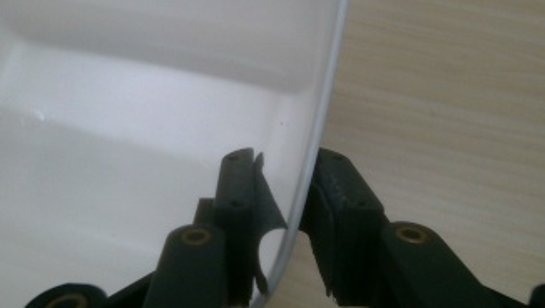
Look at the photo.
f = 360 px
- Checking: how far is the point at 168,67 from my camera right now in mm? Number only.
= 268
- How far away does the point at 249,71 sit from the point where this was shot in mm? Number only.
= 258
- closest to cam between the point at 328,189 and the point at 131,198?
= point at 328,189
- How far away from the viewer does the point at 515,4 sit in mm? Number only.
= 279
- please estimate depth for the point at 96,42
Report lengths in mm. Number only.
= 264
